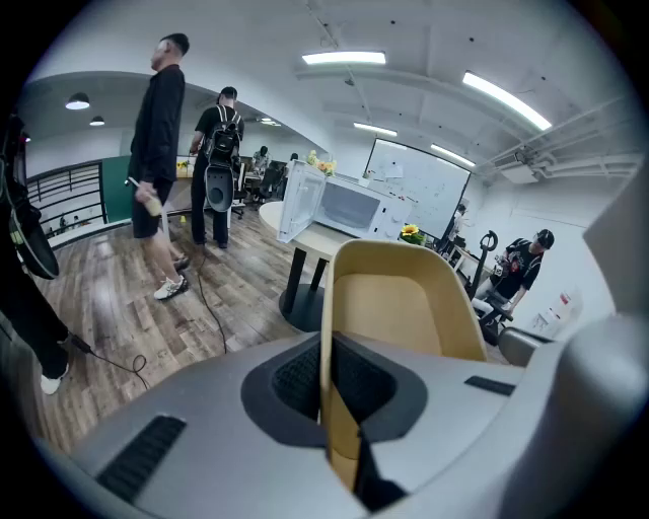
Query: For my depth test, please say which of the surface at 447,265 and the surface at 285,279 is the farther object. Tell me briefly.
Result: The surface at 285,279, by depth.
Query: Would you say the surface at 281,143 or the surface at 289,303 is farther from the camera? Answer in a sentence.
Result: The surface at 281,143 is the more distant one.
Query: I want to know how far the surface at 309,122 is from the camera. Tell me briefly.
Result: About 3.26 m from the camera.
